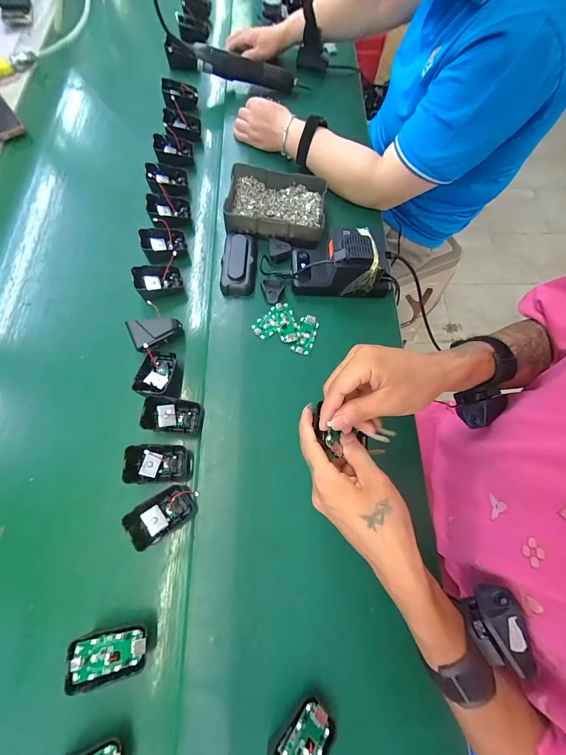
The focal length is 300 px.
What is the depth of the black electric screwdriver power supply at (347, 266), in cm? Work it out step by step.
Opposite edges: (291, 262), (388, 262)
True size: about 14.4 cm
Size in pixels = 388 - 291 = 97 px
Depth = focal length * true size / size in pixels = 300 * 14.4 / 97 = 44.5 cm
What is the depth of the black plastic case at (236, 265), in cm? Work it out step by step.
Opposite edges: (241, 233), (236, 297)
True size: about 10.0 cm
Size in pixels = sqrt((241 - 236)^2 + (297 - 233)^2) = 64 px
Depth = focal length * true size / size in pixels = 300 * 10.0 / 64 = 46.9 cm
